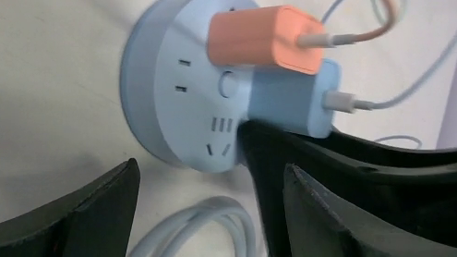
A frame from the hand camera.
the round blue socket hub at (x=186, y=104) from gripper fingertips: 1.8 in
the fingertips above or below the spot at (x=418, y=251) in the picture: above
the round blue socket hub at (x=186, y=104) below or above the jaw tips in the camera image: above
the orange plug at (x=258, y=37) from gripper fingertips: 2.4 in
